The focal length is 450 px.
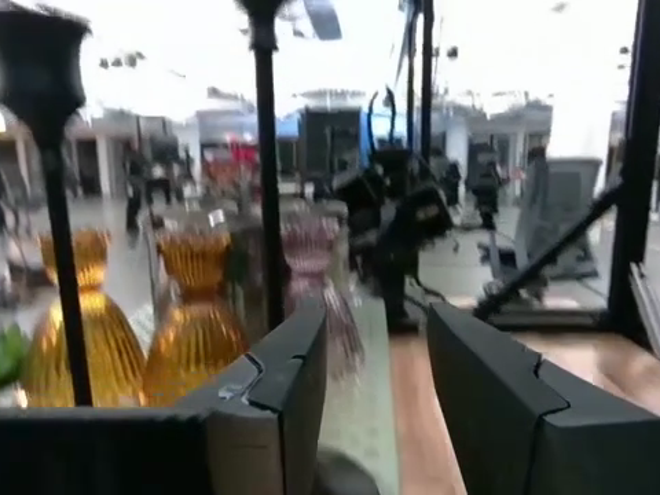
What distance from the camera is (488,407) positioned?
0.074 meters

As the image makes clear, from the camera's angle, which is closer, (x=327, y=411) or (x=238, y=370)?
(x=238, y=370)

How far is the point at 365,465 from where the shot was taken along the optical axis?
0.606 feet

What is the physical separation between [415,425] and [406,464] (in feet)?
0.204

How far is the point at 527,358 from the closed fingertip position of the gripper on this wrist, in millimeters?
41

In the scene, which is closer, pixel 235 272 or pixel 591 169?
pixel 235 272

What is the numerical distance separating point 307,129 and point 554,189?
1851 mm

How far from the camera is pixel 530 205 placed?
2.553 meters

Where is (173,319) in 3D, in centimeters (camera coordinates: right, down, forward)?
(-8.5, 4.0, 24.6)

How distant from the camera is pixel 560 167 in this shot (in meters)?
2.523

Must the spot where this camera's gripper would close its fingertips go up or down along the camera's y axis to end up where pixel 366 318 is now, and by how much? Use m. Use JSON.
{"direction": "down", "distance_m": 0.041}

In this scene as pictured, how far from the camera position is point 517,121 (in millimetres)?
3743

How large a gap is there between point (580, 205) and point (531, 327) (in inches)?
85.73

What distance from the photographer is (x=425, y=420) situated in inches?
18.21

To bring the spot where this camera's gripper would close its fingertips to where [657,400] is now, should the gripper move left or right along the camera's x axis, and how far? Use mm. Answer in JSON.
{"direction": "right", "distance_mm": 357}

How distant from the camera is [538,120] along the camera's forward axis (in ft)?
12.257

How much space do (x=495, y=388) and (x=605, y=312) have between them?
0.753 metres

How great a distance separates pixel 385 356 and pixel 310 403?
230mm

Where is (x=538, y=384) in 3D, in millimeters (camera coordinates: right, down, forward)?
(31, 20, 65)

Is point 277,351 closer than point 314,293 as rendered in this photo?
Yes

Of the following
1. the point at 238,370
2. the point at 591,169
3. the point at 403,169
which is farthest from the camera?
the point at 591,169

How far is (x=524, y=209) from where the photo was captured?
2565 mm

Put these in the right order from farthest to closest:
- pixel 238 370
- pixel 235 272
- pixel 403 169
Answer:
pixel 403 169, pixel 235 272, pixel 238 370

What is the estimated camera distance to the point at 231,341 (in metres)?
0.254

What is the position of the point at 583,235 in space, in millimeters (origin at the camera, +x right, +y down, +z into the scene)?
(402, -18, 690)

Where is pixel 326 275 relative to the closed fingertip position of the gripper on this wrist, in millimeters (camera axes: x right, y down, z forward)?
(-15, -5, 123)

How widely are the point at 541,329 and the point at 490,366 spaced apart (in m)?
0.706
